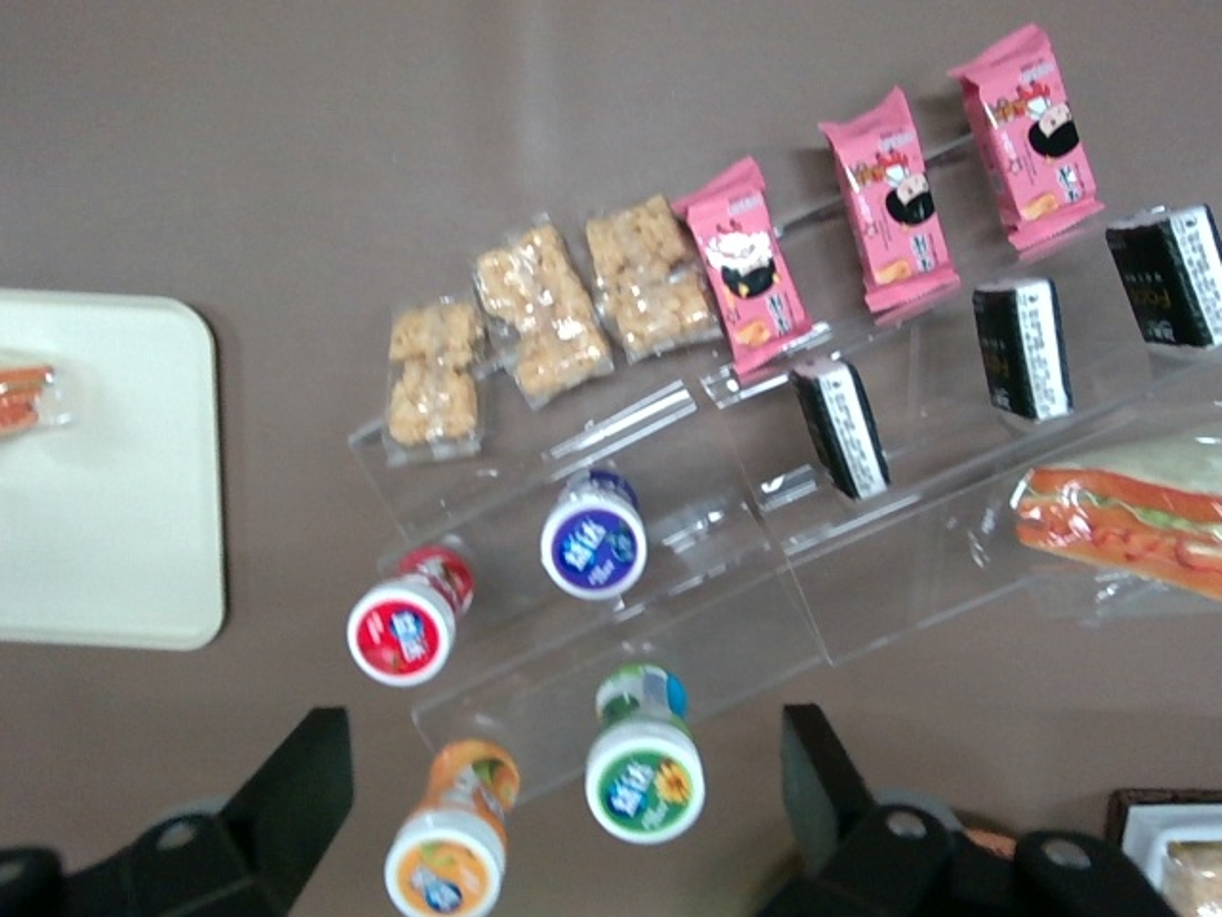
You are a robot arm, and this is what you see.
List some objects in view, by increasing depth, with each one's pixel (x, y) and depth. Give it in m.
wrapped sandwich: [1150, 509], 0.330 m
orange label bottle: [449, 856], 0.347 m
pink snack package: [1020, 119], 0.444 m
pink snack package: [894, 222], 0.457 m
pink snack package: [762, 314], 0.467 m
wrapped oat bar: [653, 291], 0.483 m
wrapped oat bar: [531, 285], 0.497 m
wrapped oat bar: [436, 348], 0.501 m
white tray: [111, 518], 0.559 m
white tray: [1150, 830], 0.572 m

